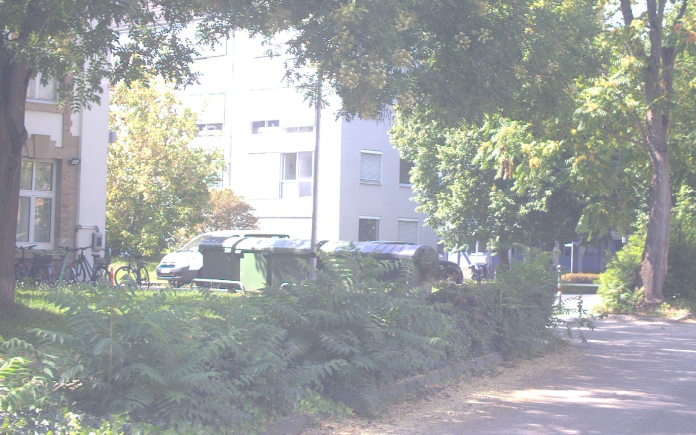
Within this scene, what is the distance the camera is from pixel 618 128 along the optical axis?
28.6 meters

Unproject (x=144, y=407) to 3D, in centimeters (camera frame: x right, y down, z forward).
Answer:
(-124, 115, 787)

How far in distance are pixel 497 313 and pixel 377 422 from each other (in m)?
5.81

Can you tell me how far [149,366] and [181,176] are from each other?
4127 cm

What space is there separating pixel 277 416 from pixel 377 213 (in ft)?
168

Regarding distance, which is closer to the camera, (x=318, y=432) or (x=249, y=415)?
(x=249, y=415)

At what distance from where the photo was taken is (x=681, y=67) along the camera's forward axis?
27.9 meters

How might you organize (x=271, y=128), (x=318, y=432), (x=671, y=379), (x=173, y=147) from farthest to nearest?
(x=271, y=128), (x=173, y=147), (x=671, y=379), (x=318, y=432)

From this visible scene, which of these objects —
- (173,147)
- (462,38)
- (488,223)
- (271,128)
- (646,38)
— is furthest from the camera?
(271,128)

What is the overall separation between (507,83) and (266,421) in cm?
703

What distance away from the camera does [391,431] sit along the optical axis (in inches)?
393

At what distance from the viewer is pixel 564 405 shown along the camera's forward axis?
488 inches

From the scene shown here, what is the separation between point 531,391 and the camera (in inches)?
529

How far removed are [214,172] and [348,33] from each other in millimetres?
38534

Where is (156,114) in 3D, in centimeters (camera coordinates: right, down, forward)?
(-756, -404, 5092)

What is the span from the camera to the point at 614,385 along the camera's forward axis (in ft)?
47.8

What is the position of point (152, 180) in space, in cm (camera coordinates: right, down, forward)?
(-725, -136, 4775)

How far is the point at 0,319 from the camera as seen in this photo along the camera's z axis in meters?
16.5

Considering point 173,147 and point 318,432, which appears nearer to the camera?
point 318,432

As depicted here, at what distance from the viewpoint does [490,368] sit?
14826 mm

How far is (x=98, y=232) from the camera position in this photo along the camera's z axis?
3277cm

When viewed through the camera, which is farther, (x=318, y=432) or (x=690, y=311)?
(x=690, y=311)

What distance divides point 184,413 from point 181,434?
9.5 inches
